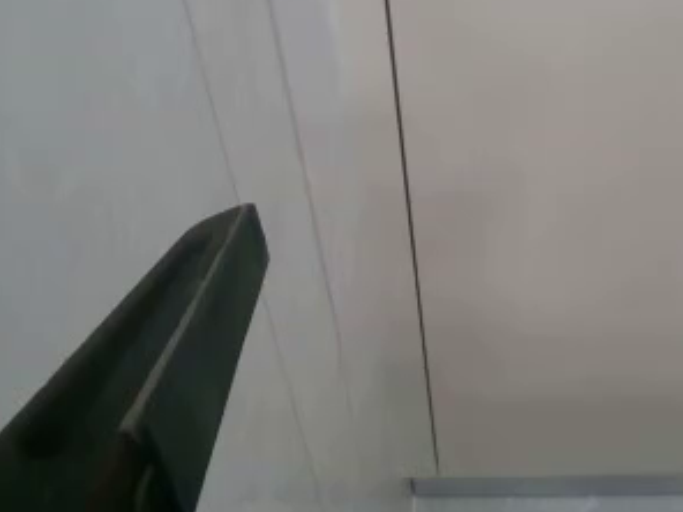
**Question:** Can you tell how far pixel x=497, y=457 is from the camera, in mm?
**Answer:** Roughly 661 mm.

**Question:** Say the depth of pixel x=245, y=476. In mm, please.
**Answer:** I'd say 329 mm.

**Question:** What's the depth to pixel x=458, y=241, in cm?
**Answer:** 50.9 cm, roughly.

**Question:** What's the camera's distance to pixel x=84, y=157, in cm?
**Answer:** It's 21.6 cm away.

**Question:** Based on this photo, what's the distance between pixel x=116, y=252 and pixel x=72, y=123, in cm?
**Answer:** roughly 4.0 cm

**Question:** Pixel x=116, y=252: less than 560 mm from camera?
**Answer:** yes

